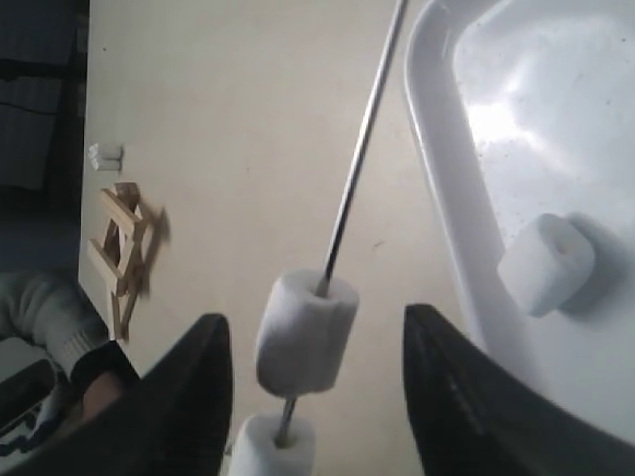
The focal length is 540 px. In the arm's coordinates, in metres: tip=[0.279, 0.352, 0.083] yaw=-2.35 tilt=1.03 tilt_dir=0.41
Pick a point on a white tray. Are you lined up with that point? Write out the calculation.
White tray: at (534, 66)
Where the gripper would land if lowered straight down: (530, 315)
Error right in the picture ≈ -0.012 m
Error up in the picture ≈ 0.079 m
Picture right, in the arm's axes = (cos(yaw), sin(yaw)) = (cos(-2.35), sin(-2.35)) = (-0.703, -0.711)
Picture up, in the arm's axes = (-sin(yaw), cos(yaw)) = (0.711, -0.703)
Move = error right × picture right + error up × picture up = -0.012 × (-0.703, -0.711) + 0.079 × (0.711, -0.703) = (0.065, -0.047) m
New position = tip + move = (0.279, 0.352) + (0.065, -0.047) = (0.344, 0.305) m
Length of the move = √(0.065² + (-0.047)²) = 0.080 m
Lined up (within 0.02 m)? 0.080 ≥ 0.02, so no
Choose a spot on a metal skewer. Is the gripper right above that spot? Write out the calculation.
Metal skewer: at (398, 14)
Where the gripper would land if lowered straight down: (530, 315)
Error right in the picture ≈ -0.079 m
Error up in the picture ≈ 0.113 m
Picture right, in the arm's axes = (cos(yaw), sin(yaw)) = (cos(-2.35), sin(-2.35)) = (-0.703, -0.711)
Picture up, in the arm's axes = (-sin(yaw), cos(yaw)) = (0.711, -0.703)
Move = error right × picture right + error up × picture up = -0.079 × (-0.703, -0.711) + 0.113 × (0.711, -0.703) = (0.136, -0.023) m
New position = tip + move = (0.279, 0.352) + (0.136, -0.023) = (0.415, 0.329) m
Length of the move = √(0.136² + (-0.023)²) = 0.138 m
Lined up (within 0.02 m)? 0.138 ≥ 0.02, so no
